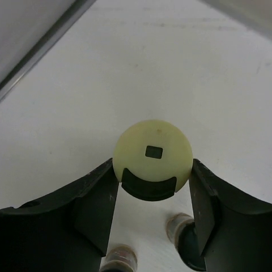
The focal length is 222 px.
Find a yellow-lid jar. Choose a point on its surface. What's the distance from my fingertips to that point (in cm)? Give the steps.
Where the fingertips would meet: at (153, 164), depth ≈ 14.9 cm
Yellow-lid jar: at (152, 154), depth ≈ 12.9 cm
Forward = object depth − fingertip depth = 12.9 − 14.9 = -2.0 cm
Right of the fingertips ≈ 0.0 cm
Down from the fingertips ≈ -0.8 cm
Distance = √(forward² + right² + down²) = √((-2.0)² + 0.0² + (-0.8)²) = 2.2 cm
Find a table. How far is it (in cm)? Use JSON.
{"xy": [238, 85], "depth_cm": 35.5}
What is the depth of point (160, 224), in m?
0.289
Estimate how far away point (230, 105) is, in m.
0.344
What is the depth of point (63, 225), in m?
0.068
